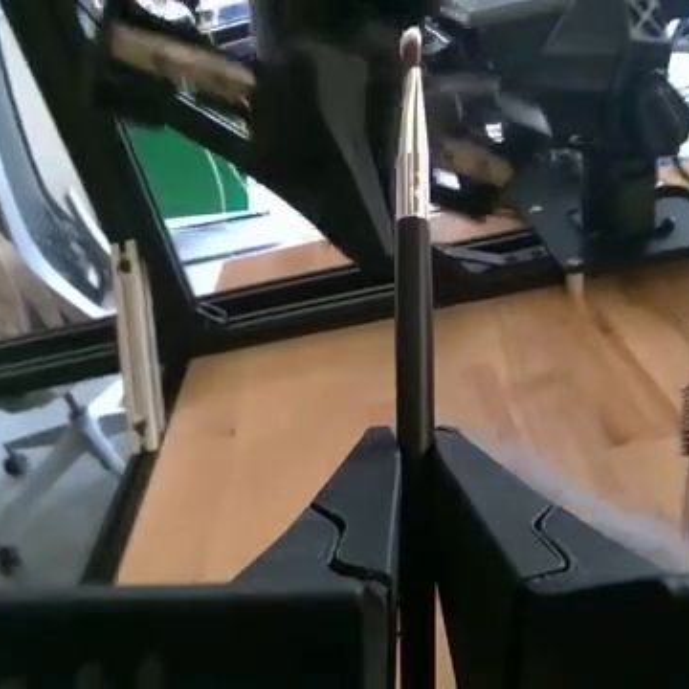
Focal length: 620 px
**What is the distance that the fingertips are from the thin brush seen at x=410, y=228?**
I estimate 38 mm.

